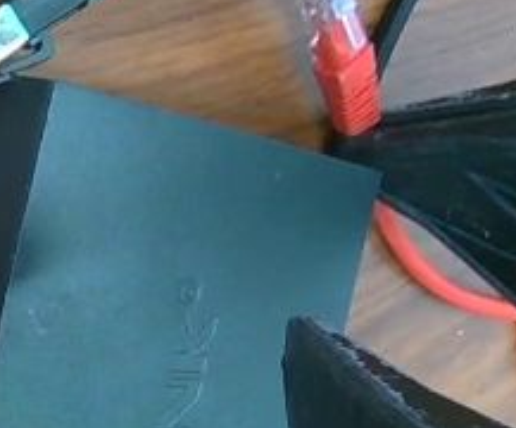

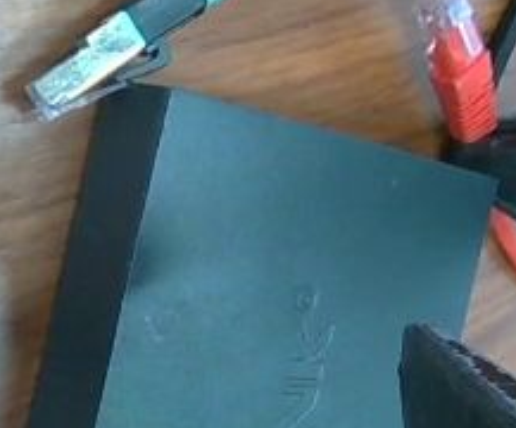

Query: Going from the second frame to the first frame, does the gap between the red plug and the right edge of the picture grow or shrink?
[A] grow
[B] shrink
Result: [A] grow
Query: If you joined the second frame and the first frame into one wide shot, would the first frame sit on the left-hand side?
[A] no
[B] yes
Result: [A] no
